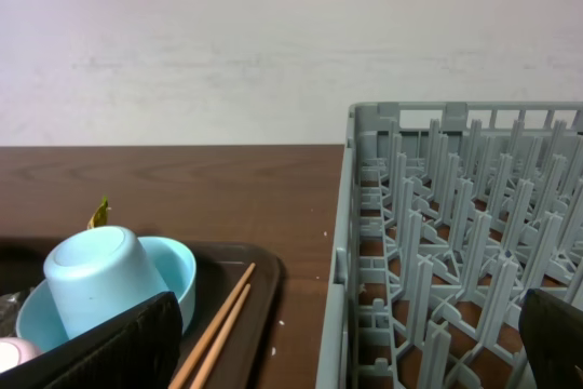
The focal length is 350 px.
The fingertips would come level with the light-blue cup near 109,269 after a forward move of 5 in.
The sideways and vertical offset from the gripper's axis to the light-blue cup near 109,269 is 6 in to the left and 3 in down.
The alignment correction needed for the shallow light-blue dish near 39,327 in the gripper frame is 9 in to the left and 5 in down.
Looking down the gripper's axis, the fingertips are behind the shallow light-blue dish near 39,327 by 4 in.
